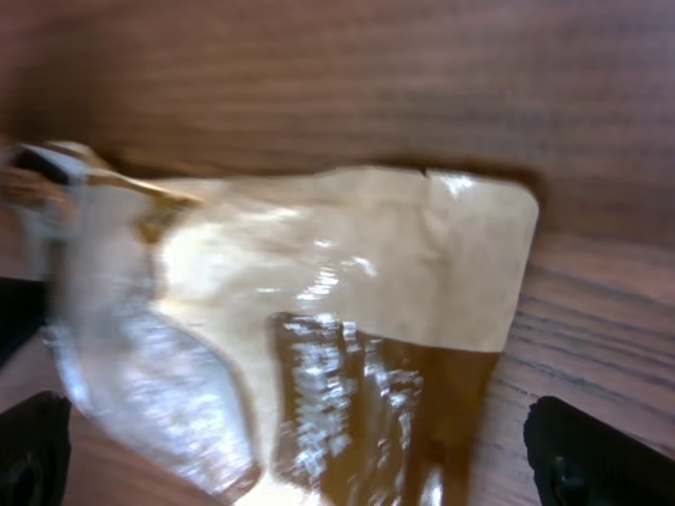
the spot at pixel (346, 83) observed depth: 14.9 centimeters
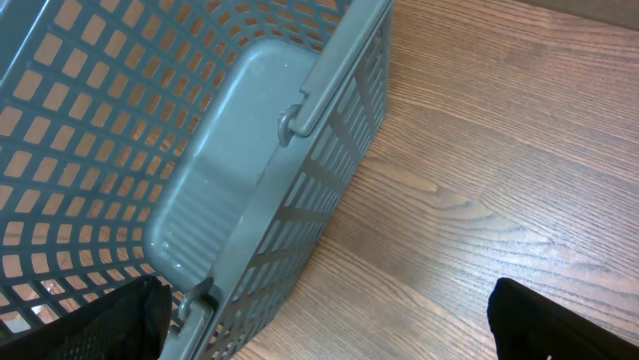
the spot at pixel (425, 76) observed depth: 42.0 centimeters
